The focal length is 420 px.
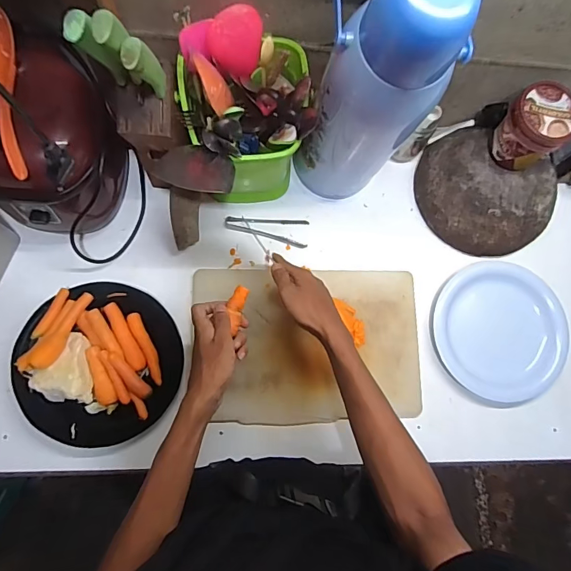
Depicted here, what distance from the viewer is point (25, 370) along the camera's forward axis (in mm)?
565

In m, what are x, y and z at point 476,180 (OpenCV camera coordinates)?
(0.300, -0.163, 0.673)

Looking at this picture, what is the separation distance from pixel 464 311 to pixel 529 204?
7.78 inches

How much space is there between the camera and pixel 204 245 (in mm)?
670

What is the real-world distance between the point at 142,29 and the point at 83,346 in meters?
0.419

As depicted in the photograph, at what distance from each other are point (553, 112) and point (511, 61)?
91 mm

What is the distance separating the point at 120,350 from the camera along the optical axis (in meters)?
0.589

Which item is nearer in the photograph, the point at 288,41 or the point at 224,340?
the point at 224,340

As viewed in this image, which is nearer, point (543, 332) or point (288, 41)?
point (288, 41)

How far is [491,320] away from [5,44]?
2.428ft

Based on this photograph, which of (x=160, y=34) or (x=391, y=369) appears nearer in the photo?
(x=160, y=34)

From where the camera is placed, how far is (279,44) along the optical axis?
543 millimetres

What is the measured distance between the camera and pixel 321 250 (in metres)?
0.695

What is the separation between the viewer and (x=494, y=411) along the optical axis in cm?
65.7

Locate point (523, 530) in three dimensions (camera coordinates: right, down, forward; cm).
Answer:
(90.8, 93.8, 155.2)

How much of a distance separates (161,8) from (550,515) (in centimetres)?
191.6

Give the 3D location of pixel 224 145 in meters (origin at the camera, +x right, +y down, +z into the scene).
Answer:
(-0.073, -0.168, 0.523)

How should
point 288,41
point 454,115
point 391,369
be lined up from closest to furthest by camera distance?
point 288,41
point 391,369
point 454,115

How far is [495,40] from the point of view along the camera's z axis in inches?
22.57

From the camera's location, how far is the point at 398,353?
26.00 inches

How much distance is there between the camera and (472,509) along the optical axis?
4.770 ft

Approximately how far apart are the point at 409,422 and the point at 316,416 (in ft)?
0.492

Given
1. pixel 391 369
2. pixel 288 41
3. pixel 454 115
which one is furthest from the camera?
pixel 454 115
